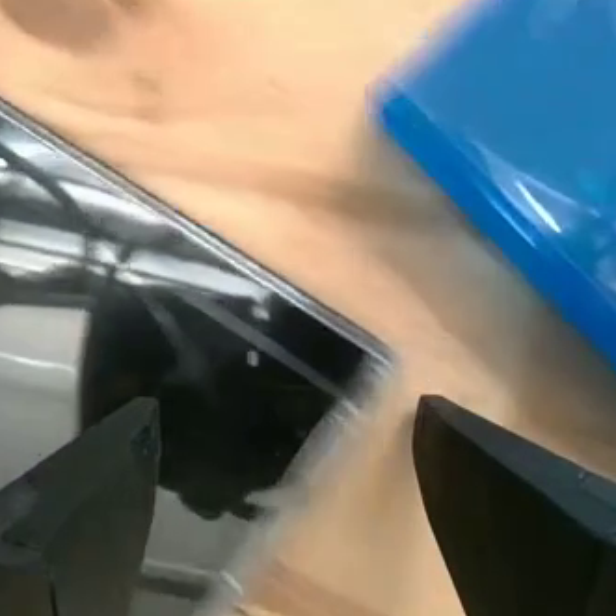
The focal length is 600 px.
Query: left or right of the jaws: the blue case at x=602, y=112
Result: right
